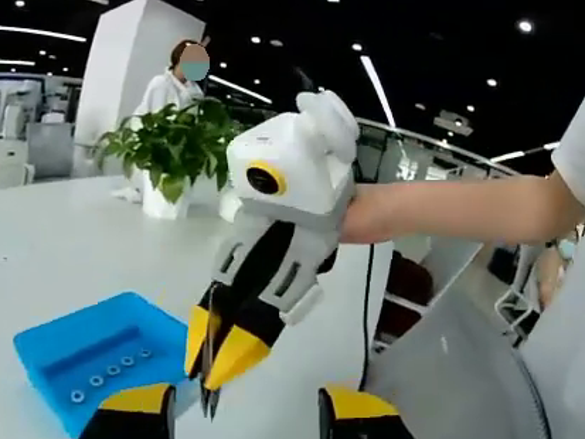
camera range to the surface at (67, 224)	55.9 centimetres
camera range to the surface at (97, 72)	255.2 centimetres
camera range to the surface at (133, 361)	27.0 centimetres
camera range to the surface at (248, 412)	25.8 centimetres
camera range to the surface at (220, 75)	449.7 centimetres
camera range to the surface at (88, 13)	251.2 centimetres
